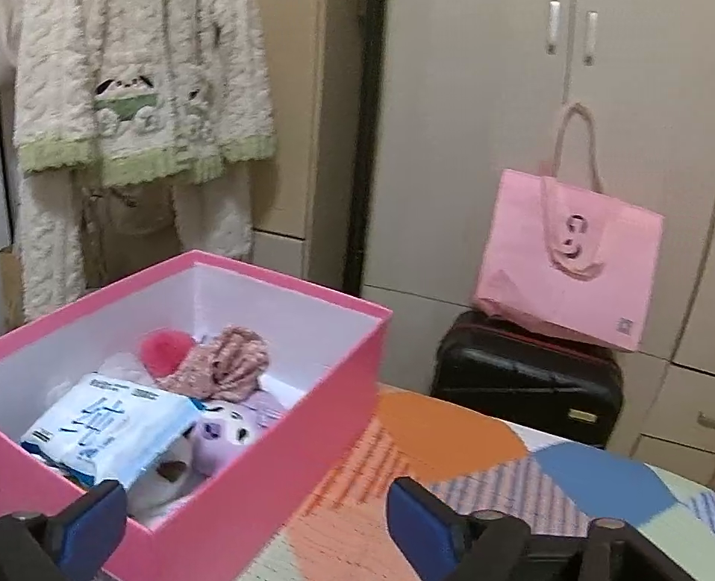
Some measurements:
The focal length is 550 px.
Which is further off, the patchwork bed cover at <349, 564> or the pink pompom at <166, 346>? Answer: the pink pompom
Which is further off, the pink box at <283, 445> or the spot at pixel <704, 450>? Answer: the spot at pixel <704, 450>
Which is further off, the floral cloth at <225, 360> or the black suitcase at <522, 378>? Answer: the black suitcase
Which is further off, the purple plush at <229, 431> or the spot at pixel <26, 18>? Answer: the spot at pixel <26, 18>
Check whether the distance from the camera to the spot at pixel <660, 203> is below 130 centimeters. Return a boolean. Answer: true
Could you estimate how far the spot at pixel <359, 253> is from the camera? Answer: That's 121.9 centimeters.
